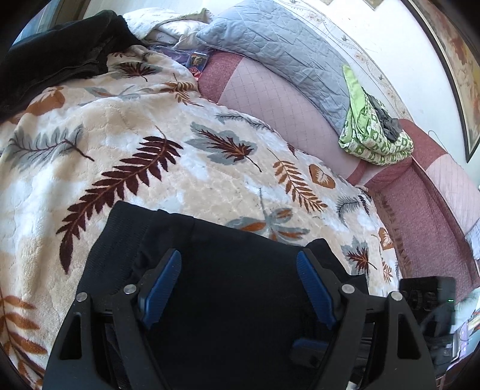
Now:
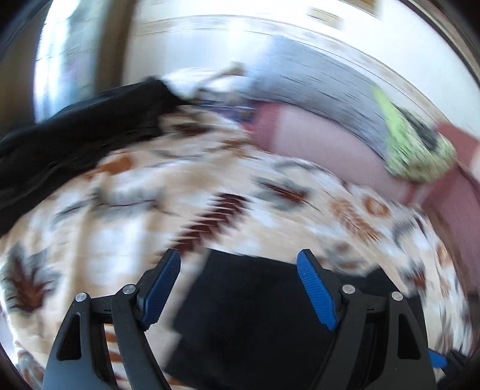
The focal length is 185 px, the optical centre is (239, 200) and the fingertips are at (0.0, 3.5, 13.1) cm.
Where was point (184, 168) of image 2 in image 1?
[113, 105]
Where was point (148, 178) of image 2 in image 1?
[72, 116]
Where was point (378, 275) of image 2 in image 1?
[322, 249]
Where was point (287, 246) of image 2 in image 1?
[218, 203]
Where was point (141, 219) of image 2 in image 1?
[55, 164]
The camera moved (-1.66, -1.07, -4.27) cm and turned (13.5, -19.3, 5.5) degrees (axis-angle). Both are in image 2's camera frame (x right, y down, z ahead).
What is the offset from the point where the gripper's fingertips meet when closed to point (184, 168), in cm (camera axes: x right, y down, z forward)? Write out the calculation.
In image 1: (113, 105)
Lens distortion: too large to triangulate
Depth by eye ≈ 29.7 cm
Right of the camera ≈ -9.3 cm
Down from the camera ≈ -5.4 cm
From the fingertips = (right, down, depth) − fingertips = (-9.3, -5.4, 29.7) − (0.0, 3.5, 13.1) = (-9.3, -8.9, 16.6) cm
If I closed now, would that point be between the fingertips? no
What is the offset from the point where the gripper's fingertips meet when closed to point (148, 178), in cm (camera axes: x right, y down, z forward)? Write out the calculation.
In image 1: (72, 116)
Lens distortion: too large to triangulate
Depth by eye ≈ 27.0 cm
Right of the camera ≈ -14.5 cm
Down from the camera ≈ -3.5 cm
From the fingertips = (right, down, depth) − fingertips = (-14.5, -3.5, 27.0) − (0.0, 3.5, 13.1) = (-14.5, -7.0, 13.9) cm
If I closed now, would that point be between the fingertips? no
